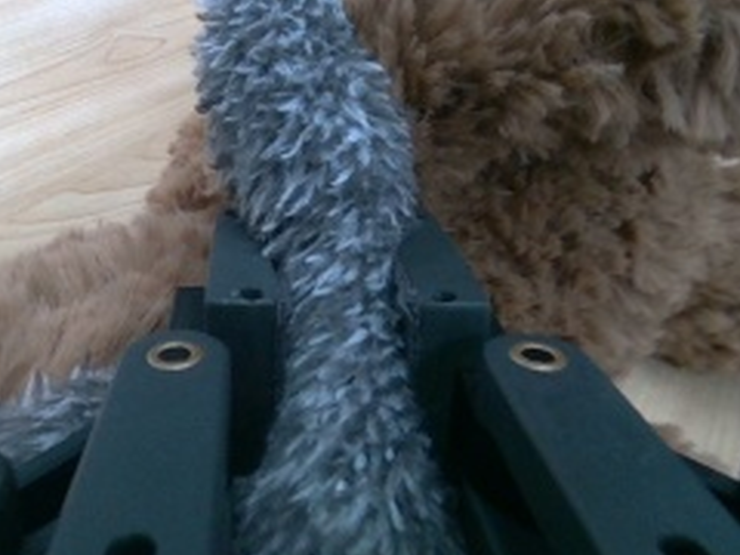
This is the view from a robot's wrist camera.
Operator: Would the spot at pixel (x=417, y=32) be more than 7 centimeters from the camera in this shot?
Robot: Yes
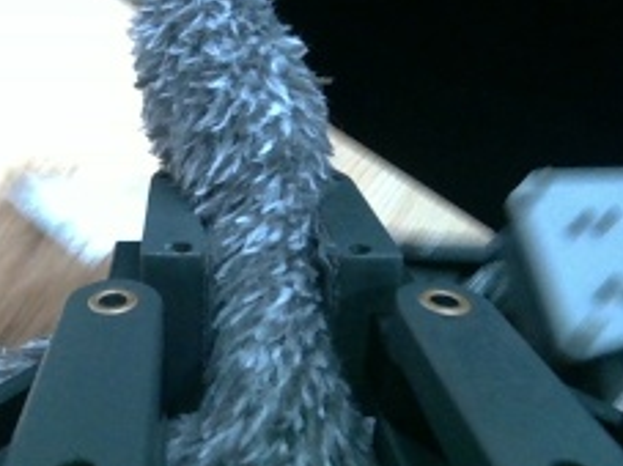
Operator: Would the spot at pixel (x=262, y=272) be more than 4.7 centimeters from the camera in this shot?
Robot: Yes
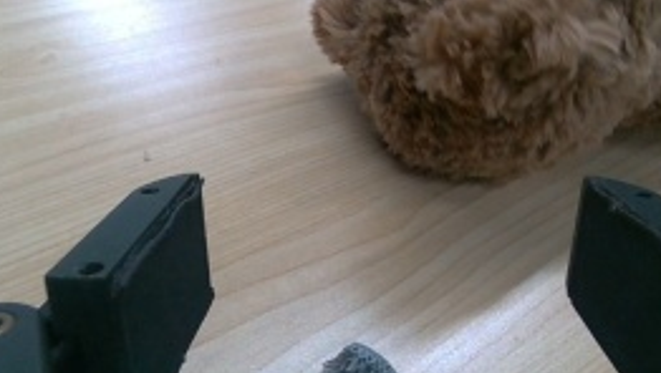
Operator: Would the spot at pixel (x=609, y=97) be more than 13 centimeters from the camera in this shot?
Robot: Yes
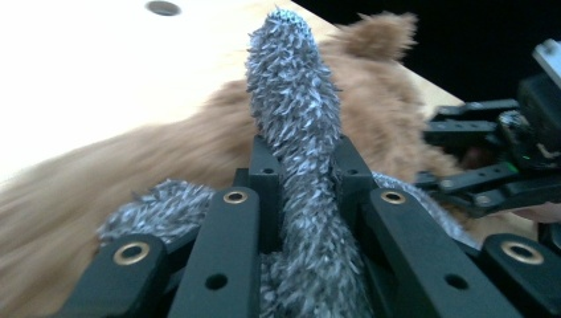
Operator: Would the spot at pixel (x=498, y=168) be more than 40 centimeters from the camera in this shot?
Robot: No
